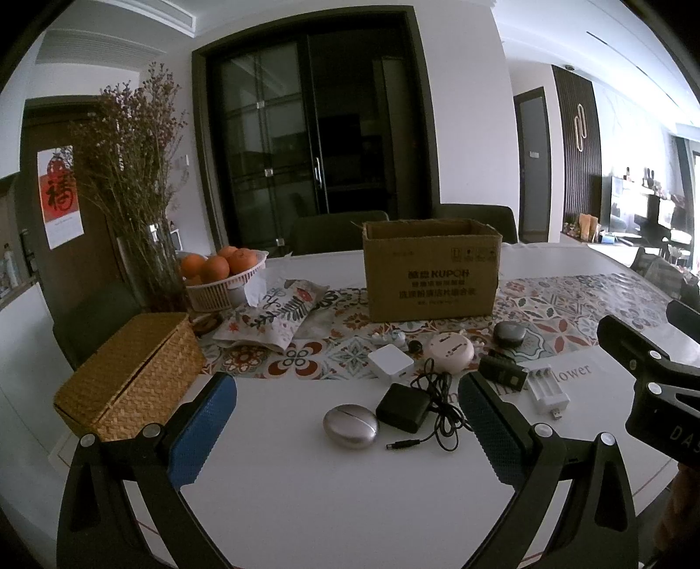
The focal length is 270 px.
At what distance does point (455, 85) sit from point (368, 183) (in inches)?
36.03

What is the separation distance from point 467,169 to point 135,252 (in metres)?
1.699

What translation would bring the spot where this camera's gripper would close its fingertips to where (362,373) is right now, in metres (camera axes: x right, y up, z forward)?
(0.022, -0.070, 0.234)

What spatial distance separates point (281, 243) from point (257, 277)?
1.505 m

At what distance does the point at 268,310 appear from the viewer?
426mm

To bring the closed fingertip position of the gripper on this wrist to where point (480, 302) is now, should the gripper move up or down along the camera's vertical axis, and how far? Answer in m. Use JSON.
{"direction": "up", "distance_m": 0.026}

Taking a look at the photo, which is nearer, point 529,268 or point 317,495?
point 317,495

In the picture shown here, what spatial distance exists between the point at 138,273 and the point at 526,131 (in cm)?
407.7

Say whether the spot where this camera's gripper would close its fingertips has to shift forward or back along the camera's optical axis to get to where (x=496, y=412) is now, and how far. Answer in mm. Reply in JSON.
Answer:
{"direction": "back", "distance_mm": 56}

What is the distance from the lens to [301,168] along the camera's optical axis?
5.266ft

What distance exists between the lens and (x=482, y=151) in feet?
4.437

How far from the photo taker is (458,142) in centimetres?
134.4

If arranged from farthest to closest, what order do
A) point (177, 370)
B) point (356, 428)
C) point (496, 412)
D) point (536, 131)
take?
1. point (536, 131)
2. point (177, 370)
3. point (356, 428)
4. point (496, 412)

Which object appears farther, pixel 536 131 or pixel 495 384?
pixel 536 131

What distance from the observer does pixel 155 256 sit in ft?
1.353

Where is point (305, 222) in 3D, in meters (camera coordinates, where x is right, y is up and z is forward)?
(-0.151, 0.272, 0.940)

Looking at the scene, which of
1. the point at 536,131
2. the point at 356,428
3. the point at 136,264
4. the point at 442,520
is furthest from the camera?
the point at 536,131

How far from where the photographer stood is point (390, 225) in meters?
0.522

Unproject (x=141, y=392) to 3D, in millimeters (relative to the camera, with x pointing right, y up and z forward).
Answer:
(-260, -120, 252)

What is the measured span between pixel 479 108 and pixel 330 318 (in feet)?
5.432

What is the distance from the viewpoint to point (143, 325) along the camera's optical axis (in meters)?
0.355

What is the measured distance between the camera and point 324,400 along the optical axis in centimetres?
32.5

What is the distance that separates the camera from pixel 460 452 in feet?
0.752

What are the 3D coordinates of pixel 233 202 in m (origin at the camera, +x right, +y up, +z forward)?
(-0.815, 0.681, 1.728)

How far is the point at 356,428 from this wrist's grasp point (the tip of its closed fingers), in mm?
158

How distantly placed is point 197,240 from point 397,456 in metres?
1.984

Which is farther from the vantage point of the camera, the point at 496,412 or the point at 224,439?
the point at 224,439
